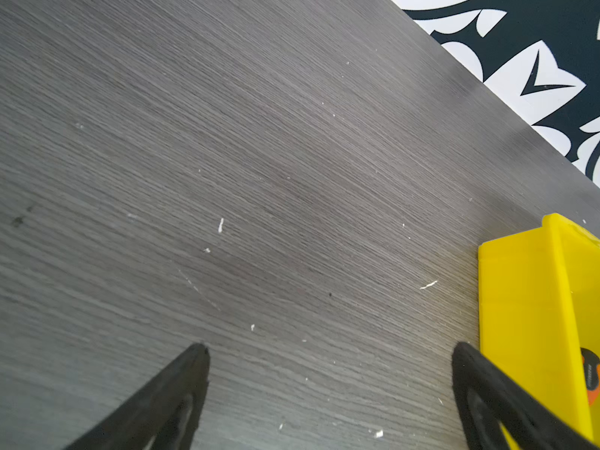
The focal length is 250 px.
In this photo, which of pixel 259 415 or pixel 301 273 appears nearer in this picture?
pixel 259 415

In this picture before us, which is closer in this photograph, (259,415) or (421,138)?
(259,415)

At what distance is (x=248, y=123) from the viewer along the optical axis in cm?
21.0

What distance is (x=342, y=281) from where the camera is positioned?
0.649ft

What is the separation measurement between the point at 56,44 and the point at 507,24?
1.717 feet

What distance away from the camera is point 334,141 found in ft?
0.777

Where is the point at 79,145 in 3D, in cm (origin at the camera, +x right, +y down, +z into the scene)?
(-13.4, -4.6, 16.5)

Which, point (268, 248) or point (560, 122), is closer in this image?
point (268, 248)

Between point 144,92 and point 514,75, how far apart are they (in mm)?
526

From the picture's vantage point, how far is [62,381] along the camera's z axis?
5.28 inches

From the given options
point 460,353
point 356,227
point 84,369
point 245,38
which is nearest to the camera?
point 460,353

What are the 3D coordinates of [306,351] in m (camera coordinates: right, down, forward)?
(0.005, 0.081, 0.175)

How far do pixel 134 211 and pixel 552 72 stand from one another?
0.581 meters

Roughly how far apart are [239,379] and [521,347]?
215 millimetres

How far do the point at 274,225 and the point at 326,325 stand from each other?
79 millimetres

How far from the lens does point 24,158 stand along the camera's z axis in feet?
0.507

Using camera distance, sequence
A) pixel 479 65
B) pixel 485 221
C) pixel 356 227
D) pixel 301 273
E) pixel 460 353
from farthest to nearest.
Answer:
pixel 479 65, pixel 485 221, pixel 356 227, pixel 301 273, pixel 460 353

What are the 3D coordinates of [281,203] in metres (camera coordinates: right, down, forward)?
(-0.014, -0.016, 0.199)

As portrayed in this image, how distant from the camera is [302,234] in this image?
0.198 meters

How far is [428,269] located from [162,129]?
24.6 cm

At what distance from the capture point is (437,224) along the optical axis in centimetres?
25.1

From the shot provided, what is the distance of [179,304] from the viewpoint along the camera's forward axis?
158 mm

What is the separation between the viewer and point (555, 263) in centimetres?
18.2
